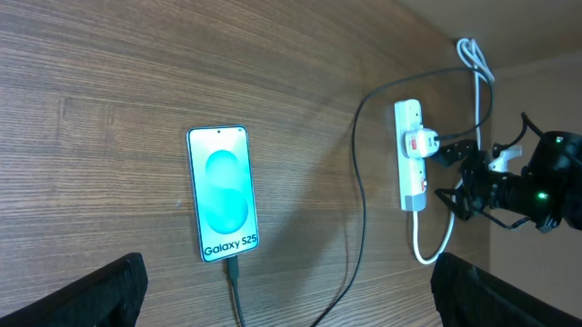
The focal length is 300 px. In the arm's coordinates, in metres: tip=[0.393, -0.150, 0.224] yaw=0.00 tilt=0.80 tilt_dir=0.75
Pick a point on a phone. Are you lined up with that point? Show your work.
Phone: pixel (219, 153)
Spot straight below the gripper: (143, 207)
Gap right in the image ~ 0.075 m
Gap up in the image ~ 0.057 m
Image right, in the arm's axes = (cos(yaw), sin(yaw)) = (cos(0.00), sin(0.00)) = (1.000, 0.000)
Image up, in the arm's axes = (-sin(yaw), cos(yaw)) = (0.000, 1.000)
Move = gap right * image right + gap up * image up = 0.075 * (1.000, 0.000) + 0.057 * (0.000, 1.000) = (0.075, 0.057) m
Target = tip + move = (0.393, -0.150) + (0.075, 0.057) = (0.468, -0.093) m
Length of the move = sqrt(0.075**2 + 0.057**2) = 0.094 m
Lined up (within 0.02 m)? 0.094 >= 0.02, so no
